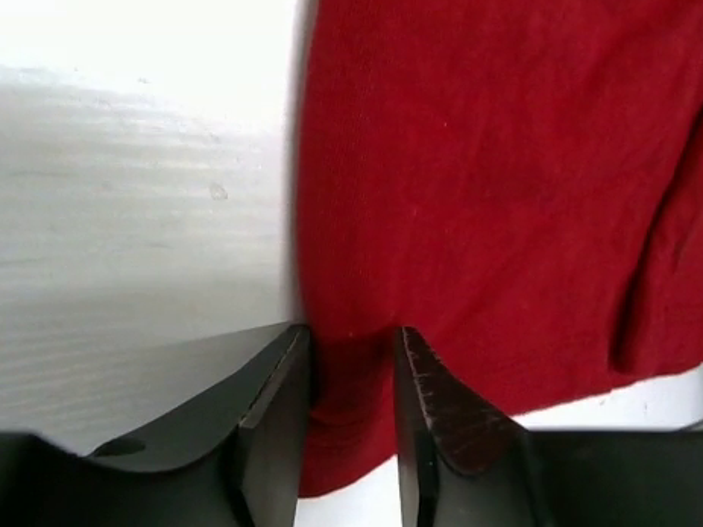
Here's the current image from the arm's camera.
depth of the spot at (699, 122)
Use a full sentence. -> The spot at (699, 122) has a depth from the camera of 8.2 in.
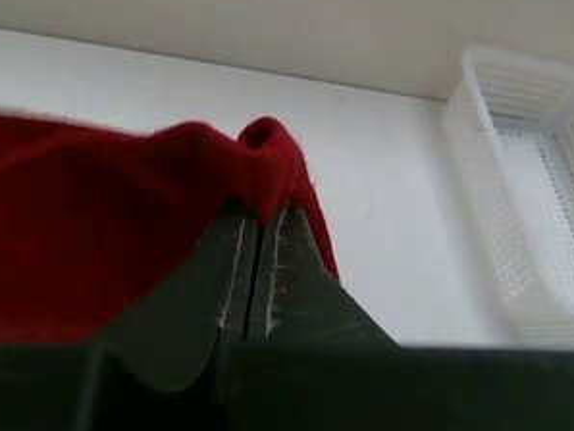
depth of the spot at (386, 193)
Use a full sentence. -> The spot at (386, 193) has a depth from the camera of 33.7 in.
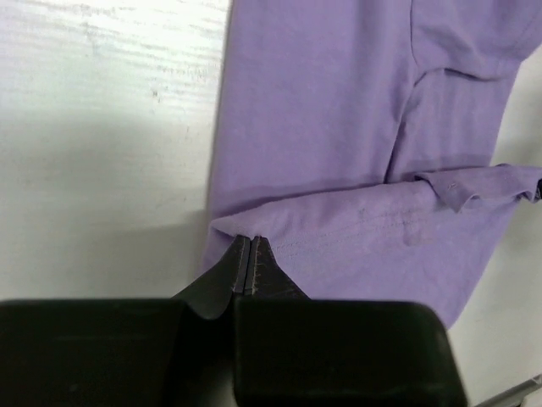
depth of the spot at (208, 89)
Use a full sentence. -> The spot at (208, 89) has a depth from the camera of 6.3 in.
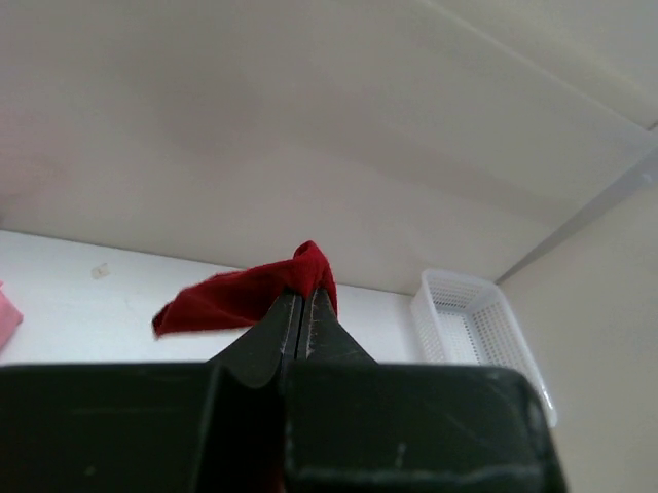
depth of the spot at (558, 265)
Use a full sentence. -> The spot at (558, 265) has a depth from the camera of 34.3 in.
